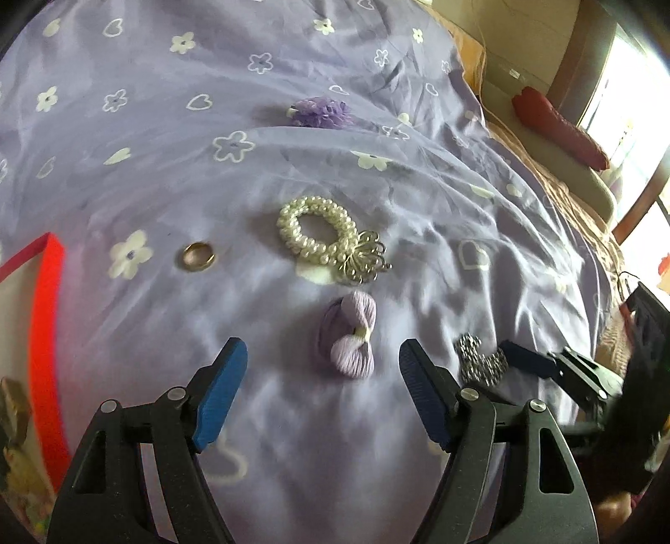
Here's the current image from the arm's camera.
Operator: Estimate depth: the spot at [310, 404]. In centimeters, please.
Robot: 12.6 cm
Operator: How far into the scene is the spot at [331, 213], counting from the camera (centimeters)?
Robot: 19.5 cm
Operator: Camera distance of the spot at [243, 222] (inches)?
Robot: 7.3 in
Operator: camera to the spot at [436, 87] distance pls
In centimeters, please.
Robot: 44.5 cm
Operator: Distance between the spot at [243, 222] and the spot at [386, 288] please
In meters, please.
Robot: 0.116 m
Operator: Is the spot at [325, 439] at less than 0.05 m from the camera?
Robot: No
